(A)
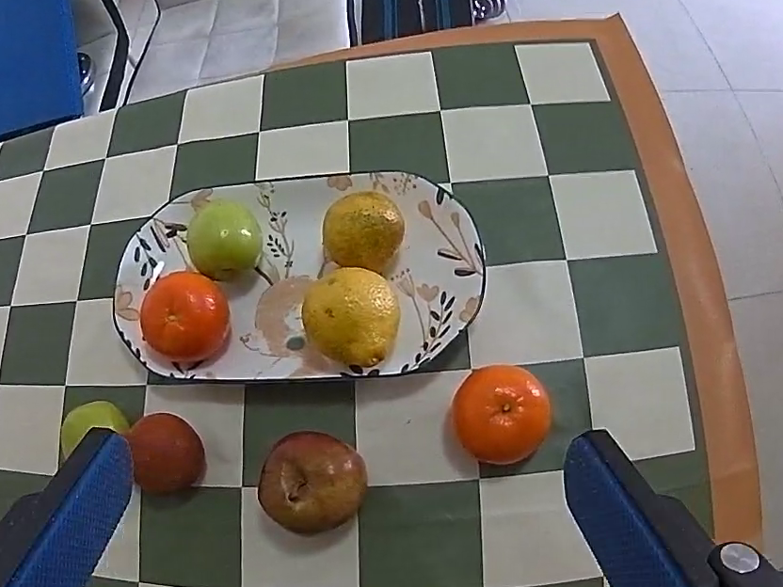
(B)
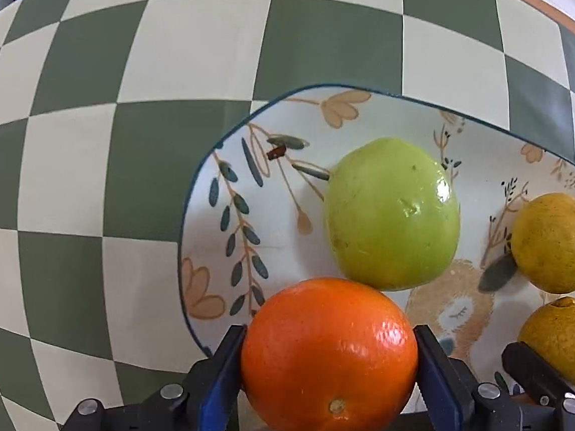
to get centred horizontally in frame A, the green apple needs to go right.
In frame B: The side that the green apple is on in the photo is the right.
